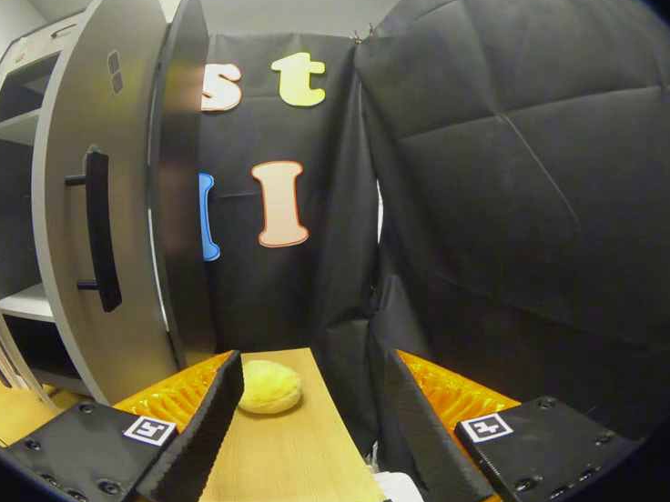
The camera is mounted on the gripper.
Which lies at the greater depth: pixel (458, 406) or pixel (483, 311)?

Pixel (483, 311)

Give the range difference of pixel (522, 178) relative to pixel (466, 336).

About -218mm

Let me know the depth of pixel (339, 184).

About 958mm

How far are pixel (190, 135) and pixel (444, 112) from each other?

About 531mm

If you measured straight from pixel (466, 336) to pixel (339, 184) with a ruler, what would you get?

About 666mm

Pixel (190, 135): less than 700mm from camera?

Yes

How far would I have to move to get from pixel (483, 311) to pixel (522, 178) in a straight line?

About 313mm

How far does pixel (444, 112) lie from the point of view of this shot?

About 520mm

